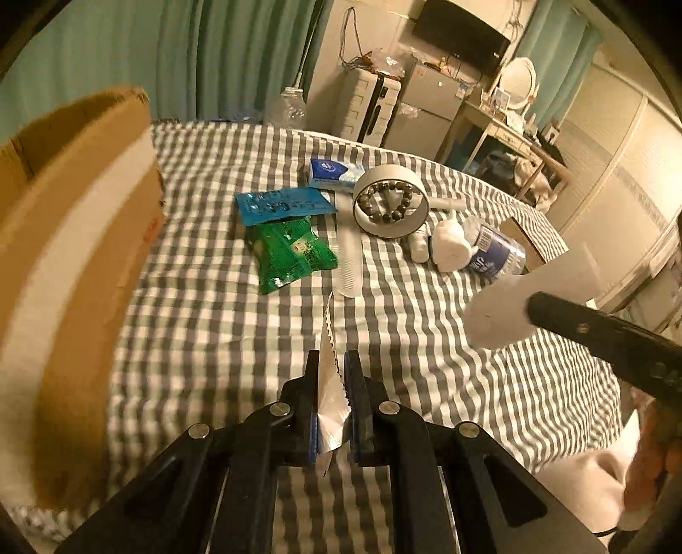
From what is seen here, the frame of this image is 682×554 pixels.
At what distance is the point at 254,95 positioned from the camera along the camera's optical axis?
1480 mm

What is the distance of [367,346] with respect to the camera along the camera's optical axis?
21.1cm

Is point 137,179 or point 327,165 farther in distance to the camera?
point 327,165

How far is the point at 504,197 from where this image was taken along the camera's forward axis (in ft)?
1.41

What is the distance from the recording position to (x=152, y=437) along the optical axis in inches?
5.25

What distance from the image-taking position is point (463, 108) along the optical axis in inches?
54.00

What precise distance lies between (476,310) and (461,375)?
0.12 metres

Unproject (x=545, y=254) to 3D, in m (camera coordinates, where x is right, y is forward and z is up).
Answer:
(0.411, 0.378, 0.071)

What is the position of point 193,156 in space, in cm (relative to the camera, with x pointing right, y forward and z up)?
(-18.4, 28.1, 17.9)

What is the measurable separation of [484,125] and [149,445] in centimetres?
200.6

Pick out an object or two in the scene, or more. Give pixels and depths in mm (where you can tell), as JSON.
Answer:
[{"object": "cardboard box", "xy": [81, 238]}, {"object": "green packet", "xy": [294, 252], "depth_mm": 226}, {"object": "flat red-and-white foil packet", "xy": [330, 383]}, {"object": "bead bracelet", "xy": [388, 200]}]

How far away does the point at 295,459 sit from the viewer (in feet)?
0.21

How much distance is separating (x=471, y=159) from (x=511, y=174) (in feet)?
1.23

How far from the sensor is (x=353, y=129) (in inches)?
53.63

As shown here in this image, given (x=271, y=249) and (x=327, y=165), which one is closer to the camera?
(x=271, y=249)

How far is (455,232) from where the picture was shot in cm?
26.1

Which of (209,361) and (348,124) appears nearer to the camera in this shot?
(209,361)

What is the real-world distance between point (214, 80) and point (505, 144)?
2097mm
